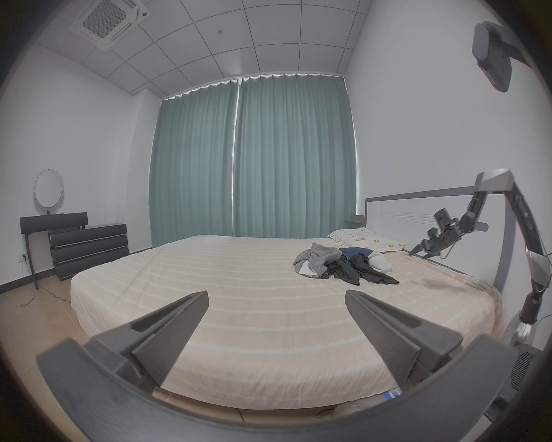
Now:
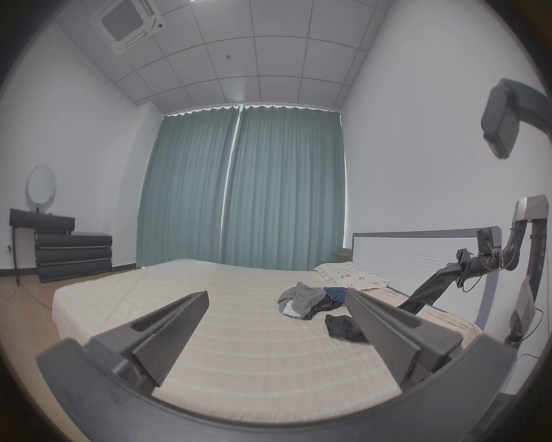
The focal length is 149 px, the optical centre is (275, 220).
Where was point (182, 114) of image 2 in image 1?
[180, 96]
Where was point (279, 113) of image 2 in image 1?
[280, 82]
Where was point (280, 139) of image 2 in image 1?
[284, 107]
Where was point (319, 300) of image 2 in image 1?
[335, 259]
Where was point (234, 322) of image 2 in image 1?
[251, 283]
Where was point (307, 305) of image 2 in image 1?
[323, 264]
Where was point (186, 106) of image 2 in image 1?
[183, 87]
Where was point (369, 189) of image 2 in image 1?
[380, 152]
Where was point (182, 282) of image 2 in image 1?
[197, 254]
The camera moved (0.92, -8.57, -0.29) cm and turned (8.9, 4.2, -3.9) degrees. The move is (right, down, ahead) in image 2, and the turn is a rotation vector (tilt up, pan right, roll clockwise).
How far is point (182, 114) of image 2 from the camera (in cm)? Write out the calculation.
Same point in image 1: (180, 96)
Lens distortion: too large to triangulate
Depth ≈ 216.1 cm
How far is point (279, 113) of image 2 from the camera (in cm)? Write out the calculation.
Same point in image 1: (280, 82)
Lens distortion: too large to triangulate
Depth ≈ 211.7 cm
